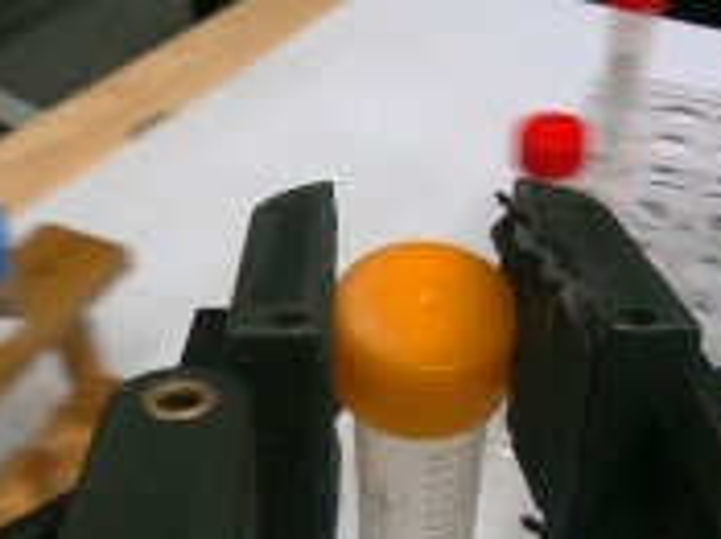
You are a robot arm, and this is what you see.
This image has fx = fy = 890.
Along the optical axis, point (51, 30) is offset behind the orange-capped tube @ (418, 425) by 76 inches.
For point (694, 199) versus point (10, 290), the deeper object is point (694, 199).
The camera is separated from point (92, 392) by 12 inches.
Of point (216, 72) and point (117, 191), nearest the camera position is point (117, 191).
The photo places point (455, 178) at a depth of 18 inches.
